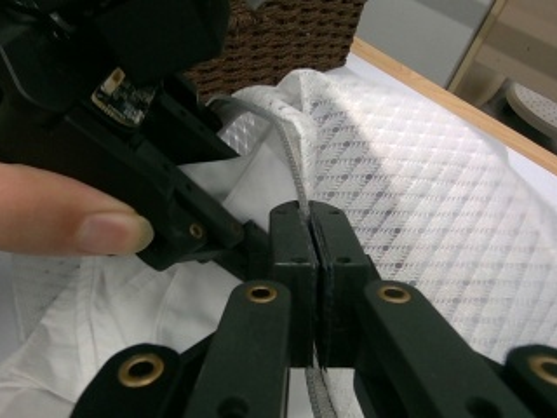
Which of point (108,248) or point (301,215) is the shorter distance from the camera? Point (108,248)
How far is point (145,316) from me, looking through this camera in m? 0.186 meters
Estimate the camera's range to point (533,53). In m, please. 1.160 meters
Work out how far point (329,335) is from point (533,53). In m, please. 1.404 meters
